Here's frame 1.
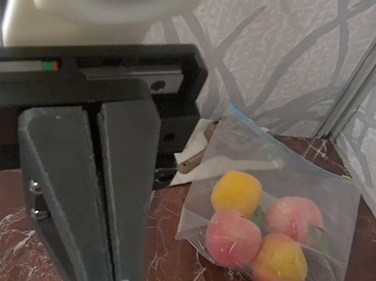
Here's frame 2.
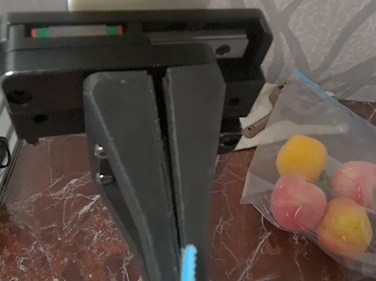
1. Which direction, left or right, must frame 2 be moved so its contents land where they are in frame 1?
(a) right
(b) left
b
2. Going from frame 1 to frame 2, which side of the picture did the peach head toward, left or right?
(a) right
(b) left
a
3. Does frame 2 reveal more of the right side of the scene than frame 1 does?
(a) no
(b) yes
a
